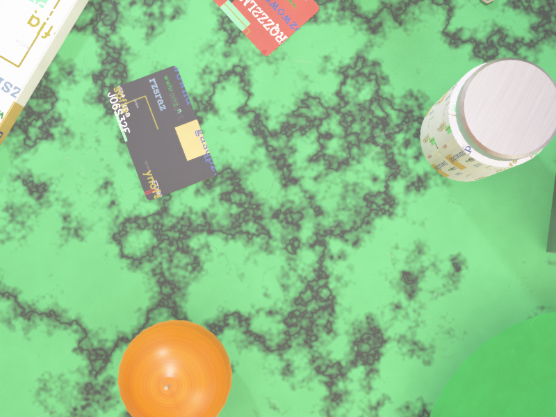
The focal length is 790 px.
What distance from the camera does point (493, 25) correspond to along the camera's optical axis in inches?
22.79

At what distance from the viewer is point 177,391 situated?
19.48 inches

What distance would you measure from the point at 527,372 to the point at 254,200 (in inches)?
8.92

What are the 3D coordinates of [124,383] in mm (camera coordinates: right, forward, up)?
(-98, 506, -112)

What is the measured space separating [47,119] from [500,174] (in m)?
0.330

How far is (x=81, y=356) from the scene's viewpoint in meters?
0.564

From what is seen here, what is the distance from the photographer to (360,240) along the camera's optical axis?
1.868ft

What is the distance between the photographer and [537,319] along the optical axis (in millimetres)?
543

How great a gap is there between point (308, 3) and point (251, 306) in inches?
8.80

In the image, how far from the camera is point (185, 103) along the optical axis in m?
0.574

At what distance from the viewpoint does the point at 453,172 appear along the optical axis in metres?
0.537

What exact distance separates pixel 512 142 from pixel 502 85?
0.033 metres

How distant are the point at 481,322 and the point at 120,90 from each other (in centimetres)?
30.9

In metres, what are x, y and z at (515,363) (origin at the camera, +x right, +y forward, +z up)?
(0.165, 0.552, -0.107)

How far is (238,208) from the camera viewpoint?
57.1 centimetres

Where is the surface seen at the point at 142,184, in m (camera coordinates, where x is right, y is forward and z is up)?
(-0.098, 0.571, 0.017)

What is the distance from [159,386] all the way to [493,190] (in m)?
0.272

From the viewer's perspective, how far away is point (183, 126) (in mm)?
573
